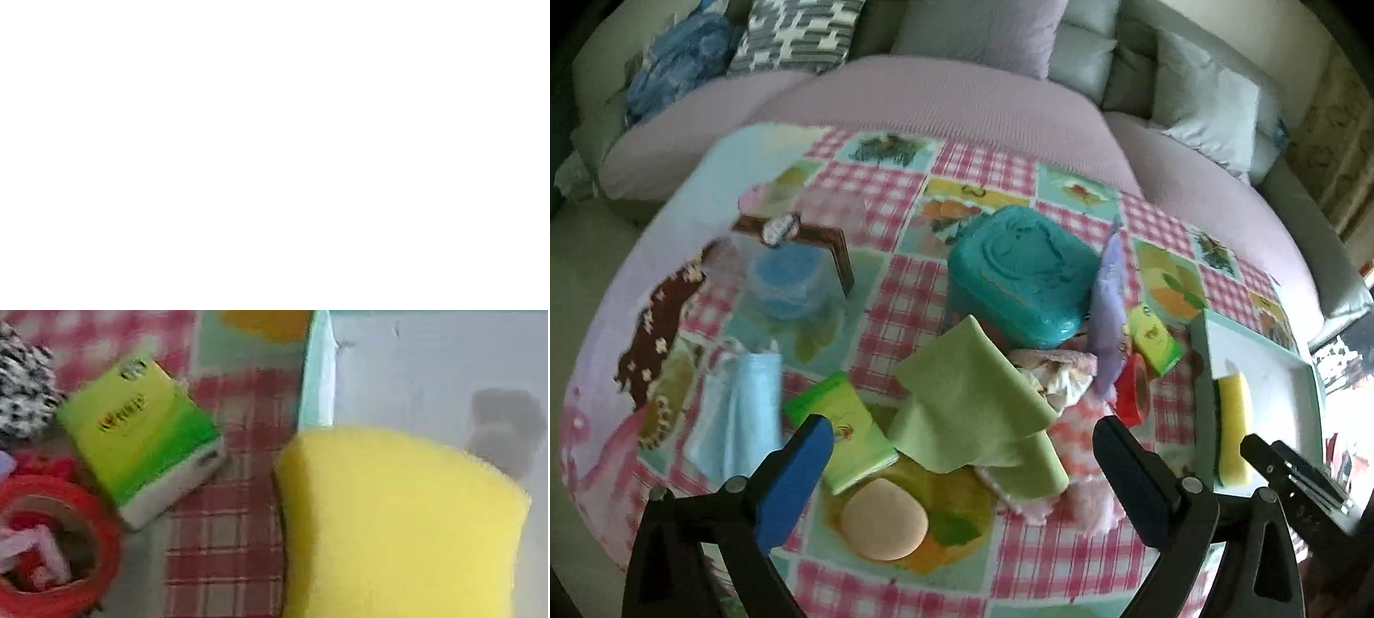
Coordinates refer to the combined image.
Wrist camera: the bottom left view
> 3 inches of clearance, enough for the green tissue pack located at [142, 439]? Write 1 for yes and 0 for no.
1
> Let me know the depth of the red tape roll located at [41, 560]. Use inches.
7.9 inches from the camera.
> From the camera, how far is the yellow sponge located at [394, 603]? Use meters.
It's 0.144 meters away.
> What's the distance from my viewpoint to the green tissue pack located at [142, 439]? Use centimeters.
I'd say 20.9 centimeters.
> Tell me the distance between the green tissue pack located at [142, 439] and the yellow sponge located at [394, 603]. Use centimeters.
Roughly 11.5 centimeters.
